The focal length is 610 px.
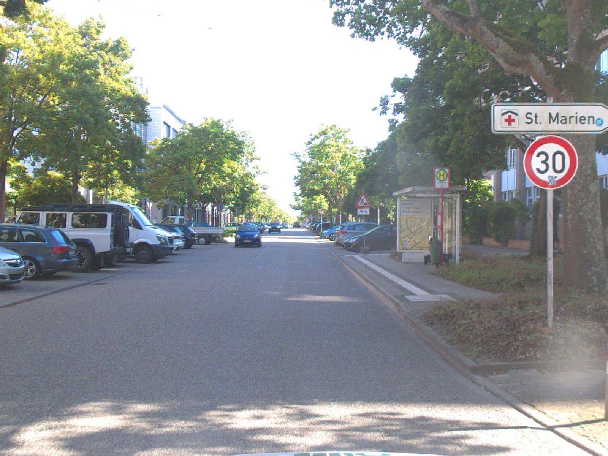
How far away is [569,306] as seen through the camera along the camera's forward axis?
7294 millimetres

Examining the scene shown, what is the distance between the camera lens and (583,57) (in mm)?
8804

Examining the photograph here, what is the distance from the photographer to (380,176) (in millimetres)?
42552

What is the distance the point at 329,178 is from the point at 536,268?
2305 inches

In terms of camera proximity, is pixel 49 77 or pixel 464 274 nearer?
pixel 464 274

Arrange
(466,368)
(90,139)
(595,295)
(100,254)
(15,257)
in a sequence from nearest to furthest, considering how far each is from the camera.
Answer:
(466,368)
(595,295)
(15,257)
(100,254)
(90,139)

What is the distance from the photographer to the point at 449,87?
1823 centimetres

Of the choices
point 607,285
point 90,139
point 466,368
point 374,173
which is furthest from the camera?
point 374,173

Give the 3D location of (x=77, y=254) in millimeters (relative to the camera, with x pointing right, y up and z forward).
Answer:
(-6421, -702, 17471)

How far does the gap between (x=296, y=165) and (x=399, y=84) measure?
47191 millimetres

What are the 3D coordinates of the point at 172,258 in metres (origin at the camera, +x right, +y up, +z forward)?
(-5.88, -1.28, 27.48)

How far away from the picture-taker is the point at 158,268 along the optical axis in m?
21.2

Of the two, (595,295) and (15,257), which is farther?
(15,257)

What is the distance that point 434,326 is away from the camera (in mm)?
9052

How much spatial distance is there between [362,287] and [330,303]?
11.7 ft

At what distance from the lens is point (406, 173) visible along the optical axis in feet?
116

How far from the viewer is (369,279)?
16.8 meters

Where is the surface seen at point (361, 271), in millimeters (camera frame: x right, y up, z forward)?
(1782, -1283, 19099)

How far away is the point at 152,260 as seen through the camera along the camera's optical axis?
25357 millimetres

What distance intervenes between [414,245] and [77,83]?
1724 cm

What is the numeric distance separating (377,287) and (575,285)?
7.46m

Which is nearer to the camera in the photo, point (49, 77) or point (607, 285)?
point (607, 285)

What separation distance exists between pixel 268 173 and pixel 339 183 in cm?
956
